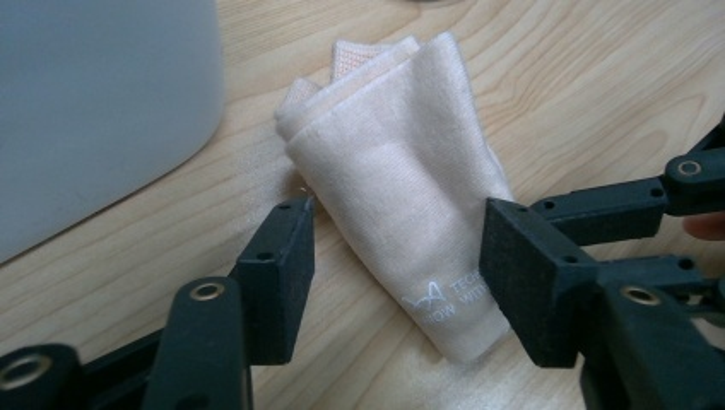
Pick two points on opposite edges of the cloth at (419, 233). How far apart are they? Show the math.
Actual size ≈ 9.5 cm
Endpoints: (350, 43), (466, 359)
Apparent size = √((466 − 350)² + (359 − 43)²) = 337 px
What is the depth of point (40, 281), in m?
0.10
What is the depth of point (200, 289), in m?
0.07
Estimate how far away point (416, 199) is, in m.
0.09
